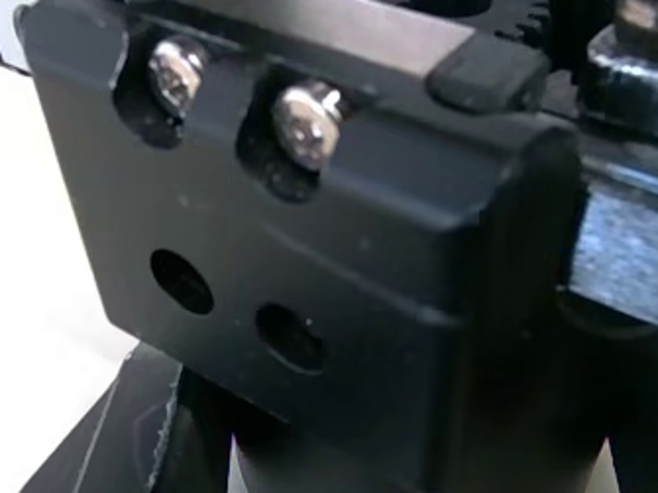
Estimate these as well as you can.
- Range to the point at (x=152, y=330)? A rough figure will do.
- I'd estimate 6 cm.
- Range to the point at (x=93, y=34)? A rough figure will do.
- I'd estimate 6 cm.
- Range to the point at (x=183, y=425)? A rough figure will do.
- I'd estimate 7 cm.
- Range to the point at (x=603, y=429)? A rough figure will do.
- I'd estimate 8 cm.
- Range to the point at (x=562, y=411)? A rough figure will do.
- I'd estimate 6 cm.
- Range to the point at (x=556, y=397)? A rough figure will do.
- I'd estimate 6 cm.
